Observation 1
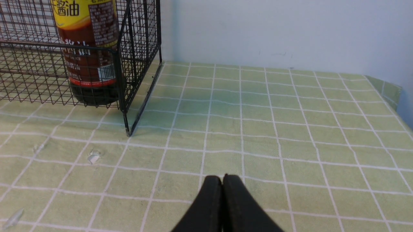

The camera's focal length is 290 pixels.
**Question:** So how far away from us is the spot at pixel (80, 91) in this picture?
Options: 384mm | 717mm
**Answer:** 384mm

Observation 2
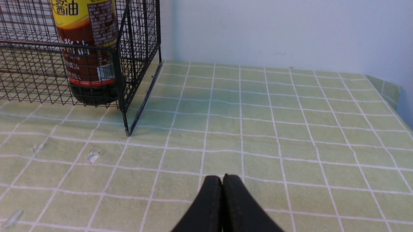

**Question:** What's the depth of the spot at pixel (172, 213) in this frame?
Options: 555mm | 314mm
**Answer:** 314mm

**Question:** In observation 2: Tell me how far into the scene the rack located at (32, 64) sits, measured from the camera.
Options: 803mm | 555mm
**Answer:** 555mm

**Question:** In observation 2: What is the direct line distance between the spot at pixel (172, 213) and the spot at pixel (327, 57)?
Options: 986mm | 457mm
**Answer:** 457mm

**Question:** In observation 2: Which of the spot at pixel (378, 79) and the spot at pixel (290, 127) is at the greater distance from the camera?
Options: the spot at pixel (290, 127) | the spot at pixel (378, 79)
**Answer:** the spot at pixel (378, 79)

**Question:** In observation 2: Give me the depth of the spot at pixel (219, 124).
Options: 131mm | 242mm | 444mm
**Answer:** 444mm

